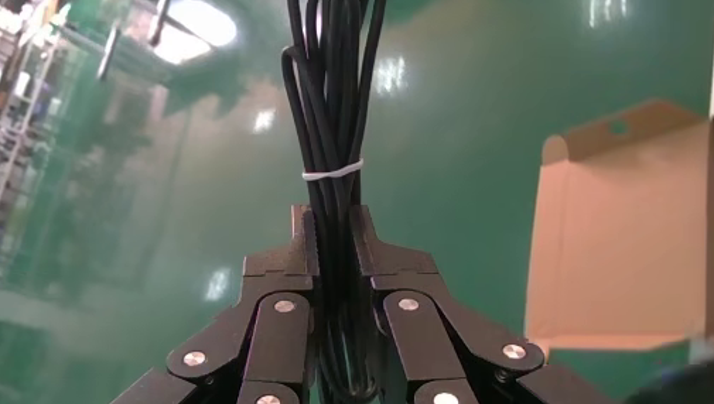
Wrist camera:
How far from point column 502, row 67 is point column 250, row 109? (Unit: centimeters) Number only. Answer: 132.5
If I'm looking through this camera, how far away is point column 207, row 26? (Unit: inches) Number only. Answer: 135.8
